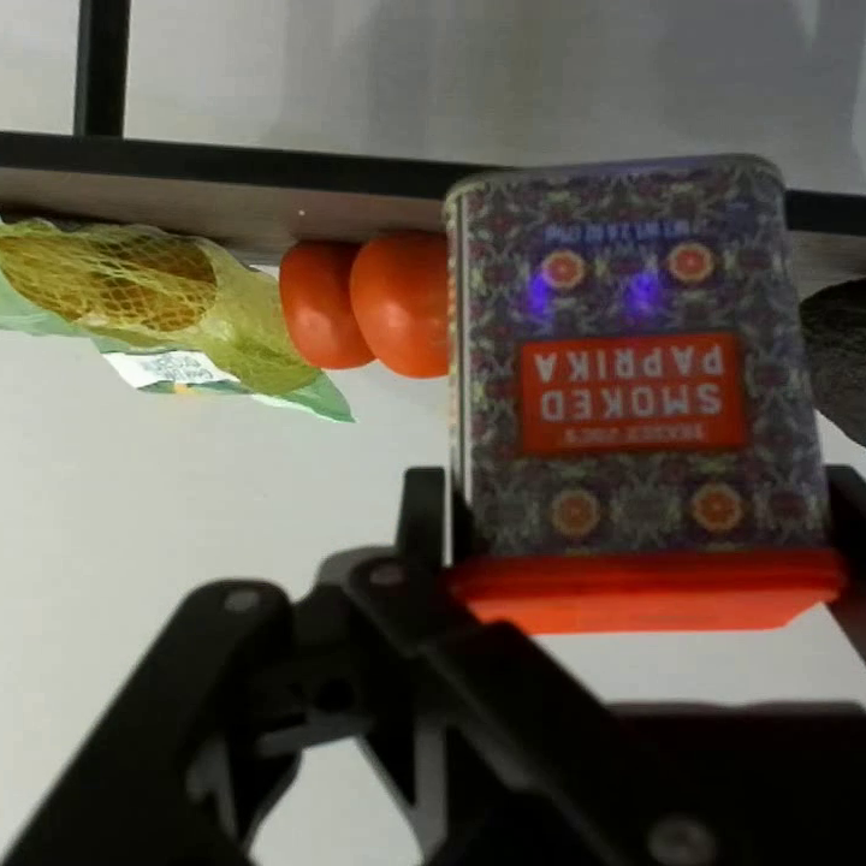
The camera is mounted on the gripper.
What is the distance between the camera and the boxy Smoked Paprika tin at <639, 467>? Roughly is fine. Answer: about 0.14 metres
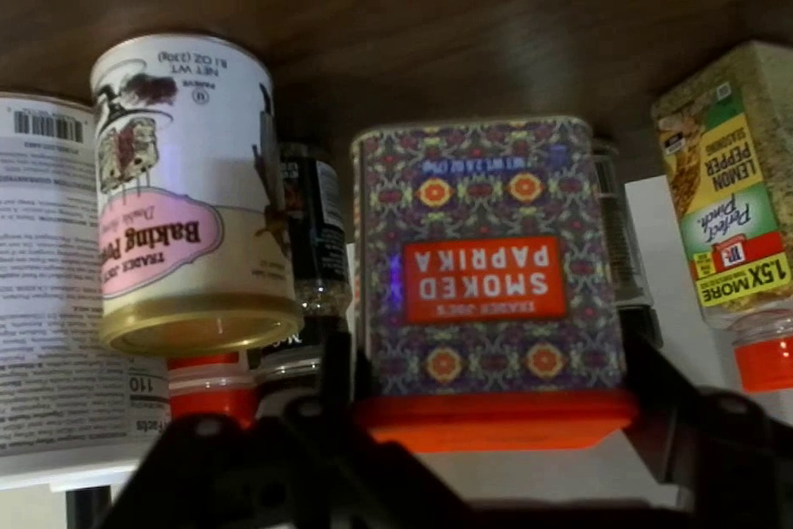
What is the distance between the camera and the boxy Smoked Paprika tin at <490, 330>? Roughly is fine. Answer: about 0.14 metres
